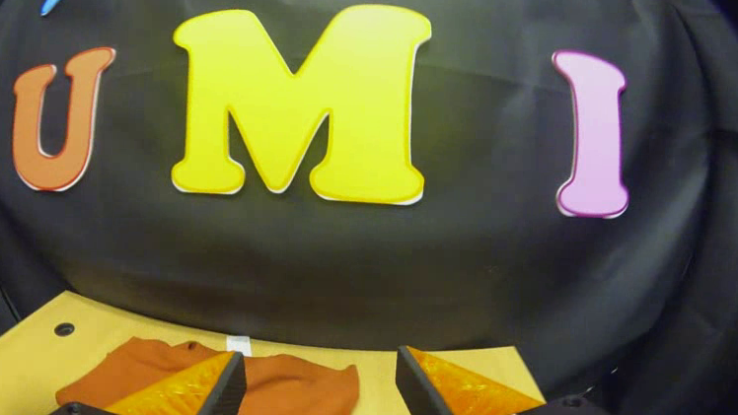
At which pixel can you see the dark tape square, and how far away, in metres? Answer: not in this picture
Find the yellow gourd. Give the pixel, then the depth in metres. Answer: not found
